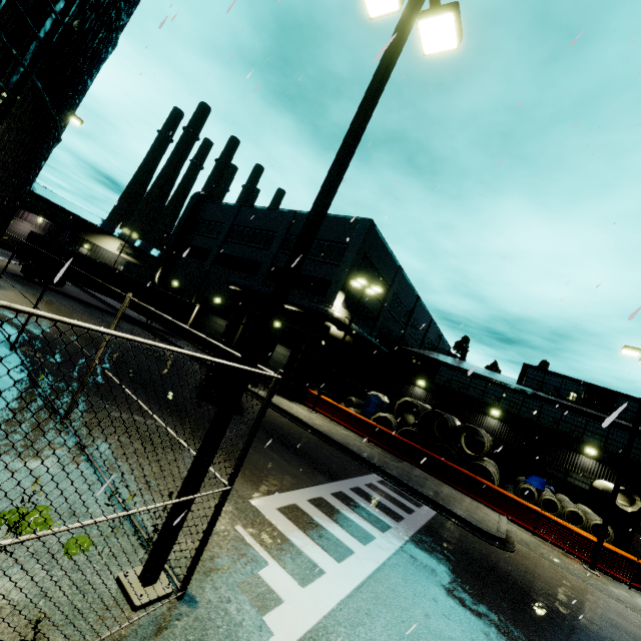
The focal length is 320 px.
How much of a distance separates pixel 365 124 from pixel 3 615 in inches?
281

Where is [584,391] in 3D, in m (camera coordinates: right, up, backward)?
(20.82, -5.57, -25.28)

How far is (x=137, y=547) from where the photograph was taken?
464 centimetres

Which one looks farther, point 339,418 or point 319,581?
point 339,418

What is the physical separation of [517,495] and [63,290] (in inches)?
1504

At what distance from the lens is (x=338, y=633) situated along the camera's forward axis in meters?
4.84

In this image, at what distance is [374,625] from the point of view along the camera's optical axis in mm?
5324

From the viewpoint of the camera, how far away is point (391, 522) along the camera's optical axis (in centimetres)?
984

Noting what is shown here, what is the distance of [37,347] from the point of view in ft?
37.3

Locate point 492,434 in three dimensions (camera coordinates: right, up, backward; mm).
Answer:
(13264, -8779, -24750)

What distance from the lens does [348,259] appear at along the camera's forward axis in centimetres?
2473

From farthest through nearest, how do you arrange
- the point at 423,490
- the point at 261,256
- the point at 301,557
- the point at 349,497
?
the point at 261,256, the point at 423,490, the point at 349,497, the point at 301,557

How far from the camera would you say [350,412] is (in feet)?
70.6

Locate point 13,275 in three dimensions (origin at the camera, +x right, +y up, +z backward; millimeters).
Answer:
(-23796, 3455, -24844)

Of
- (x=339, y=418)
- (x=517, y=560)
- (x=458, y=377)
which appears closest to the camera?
(x=517, y=560)

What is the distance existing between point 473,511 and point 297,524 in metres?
10.8

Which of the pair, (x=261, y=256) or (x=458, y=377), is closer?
(x=458, y=377)

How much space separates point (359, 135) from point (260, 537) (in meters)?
7.41

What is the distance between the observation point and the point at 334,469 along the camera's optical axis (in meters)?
12.5

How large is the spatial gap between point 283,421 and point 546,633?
11874 mm

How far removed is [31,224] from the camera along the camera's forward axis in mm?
46250

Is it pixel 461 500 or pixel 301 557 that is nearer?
pixel 301 557

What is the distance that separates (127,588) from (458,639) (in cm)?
589
